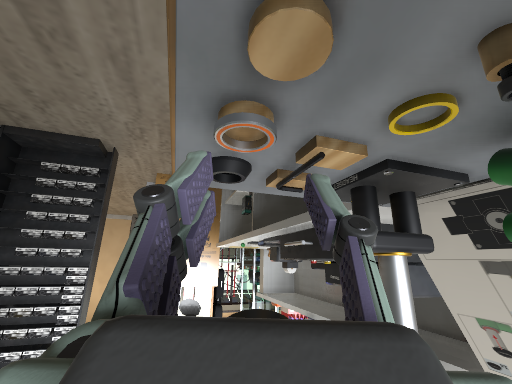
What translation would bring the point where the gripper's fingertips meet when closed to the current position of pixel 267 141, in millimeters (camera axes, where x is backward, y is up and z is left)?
(-26, 38, -6)

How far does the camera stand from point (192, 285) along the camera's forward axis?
234.2cm

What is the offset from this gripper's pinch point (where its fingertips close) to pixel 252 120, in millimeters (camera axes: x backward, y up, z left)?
(-4, 46, 4)

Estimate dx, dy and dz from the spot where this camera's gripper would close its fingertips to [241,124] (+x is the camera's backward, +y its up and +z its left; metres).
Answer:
(-0.006, 0.044, 0.010)

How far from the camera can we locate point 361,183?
25.7cm

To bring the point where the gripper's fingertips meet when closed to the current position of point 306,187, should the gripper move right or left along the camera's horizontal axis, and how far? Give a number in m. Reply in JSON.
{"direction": "right", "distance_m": 0.029}

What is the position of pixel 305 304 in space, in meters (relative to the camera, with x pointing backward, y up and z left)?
(-1.622, -0.775, -0.341)

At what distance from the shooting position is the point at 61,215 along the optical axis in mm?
1716

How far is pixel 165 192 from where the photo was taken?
0.091 m

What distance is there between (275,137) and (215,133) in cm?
3.9

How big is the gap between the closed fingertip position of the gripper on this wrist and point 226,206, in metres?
2.065

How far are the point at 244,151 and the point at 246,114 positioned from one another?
0.039 metres

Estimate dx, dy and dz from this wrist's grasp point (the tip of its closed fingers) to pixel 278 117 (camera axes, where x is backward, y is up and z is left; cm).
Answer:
(-2.6, 5.5, -1.3)

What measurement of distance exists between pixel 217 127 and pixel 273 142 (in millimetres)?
39

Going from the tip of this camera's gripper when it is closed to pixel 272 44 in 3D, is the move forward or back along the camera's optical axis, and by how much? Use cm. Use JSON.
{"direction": "back", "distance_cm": 3.8}

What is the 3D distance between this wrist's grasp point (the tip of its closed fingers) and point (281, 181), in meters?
0.119

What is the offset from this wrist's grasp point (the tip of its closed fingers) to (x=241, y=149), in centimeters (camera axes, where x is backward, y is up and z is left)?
(-3.8, 3.5, 1.2)

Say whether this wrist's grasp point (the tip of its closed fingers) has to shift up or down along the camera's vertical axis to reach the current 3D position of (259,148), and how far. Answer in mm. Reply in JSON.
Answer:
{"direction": "up", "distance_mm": 35}

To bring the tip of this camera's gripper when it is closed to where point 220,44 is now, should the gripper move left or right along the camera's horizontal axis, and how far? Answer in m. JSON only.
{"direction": "left", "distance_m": 0.018}

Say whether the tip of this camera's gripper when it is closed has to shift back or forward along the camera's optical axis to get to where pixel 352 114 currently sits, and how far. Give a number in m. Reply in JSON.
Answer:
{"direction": "forward", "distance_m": 0.021}
